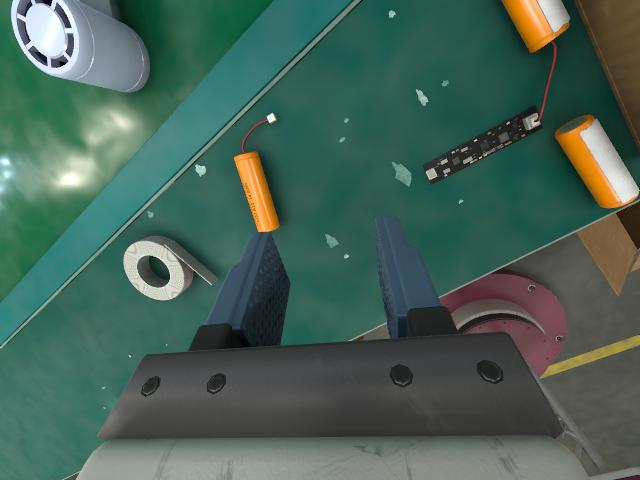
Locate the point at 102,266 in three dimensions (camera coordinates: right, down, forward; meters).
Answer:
(-0.262, 0.032, 0.314)

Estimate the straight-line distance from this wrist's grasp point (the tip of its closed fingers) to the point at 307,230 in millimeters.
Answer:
130

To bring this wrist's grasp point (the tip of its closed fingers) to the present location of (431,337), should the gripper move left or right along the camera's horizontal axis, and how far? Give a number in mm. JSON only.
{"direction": "right", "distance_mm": 22}

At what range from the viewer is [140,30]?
0.223 metres

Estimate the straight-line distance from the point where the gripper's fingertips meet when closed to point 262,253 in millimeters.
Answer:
35

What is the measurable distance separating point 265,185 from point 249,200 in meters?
0.020

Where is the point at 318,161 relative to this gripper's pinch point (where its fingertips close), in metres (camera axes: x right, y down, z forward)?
(-0.005, -0.078, 0.104)

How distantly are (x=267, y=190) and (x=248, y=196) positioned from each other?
0.018 meters

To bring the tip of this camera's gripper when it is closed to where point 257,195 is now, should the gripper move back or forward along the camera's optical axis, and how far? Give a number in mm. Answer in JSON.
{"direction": "forward", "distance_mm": 102}

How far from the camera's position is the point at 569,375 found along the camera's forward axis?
110.3cm

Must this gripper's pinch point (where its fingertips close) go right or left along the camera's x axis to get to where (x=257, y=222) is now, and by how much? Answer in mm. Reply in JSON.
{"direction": "left", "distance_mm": 62}

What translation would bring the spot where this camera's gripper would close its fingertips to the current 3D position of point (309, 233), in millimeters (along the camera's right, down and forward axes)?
(-14, -13, 129)

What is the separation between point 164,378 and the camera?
0.066 metres

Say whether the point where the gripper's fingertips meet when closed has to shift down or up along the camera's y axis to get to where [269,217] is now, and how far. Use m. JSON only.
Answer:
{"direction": "up", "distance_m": 0.028}

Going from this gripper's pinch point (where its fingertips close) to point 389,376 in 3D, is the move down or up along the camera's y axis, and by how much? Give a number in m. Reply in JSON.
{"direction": "down", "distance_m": 0.023}

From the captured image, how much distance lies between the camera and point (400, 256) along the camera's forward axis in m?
0.093

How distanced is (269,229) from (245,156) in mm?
67

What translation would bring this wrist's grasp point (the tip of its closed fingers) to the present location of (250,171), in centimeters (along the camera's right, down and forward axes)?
(-6.4, -6.7, 9.6)

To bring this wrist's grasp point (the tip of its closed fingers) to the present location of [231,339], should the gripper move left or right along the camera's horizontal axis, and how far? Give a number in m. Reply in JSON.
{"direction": "left", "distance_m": 0.032}

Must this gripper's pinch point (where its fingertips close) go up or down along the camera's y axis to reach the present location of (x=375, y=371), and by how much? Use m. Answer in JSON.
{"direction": "down", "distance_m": 0.022}
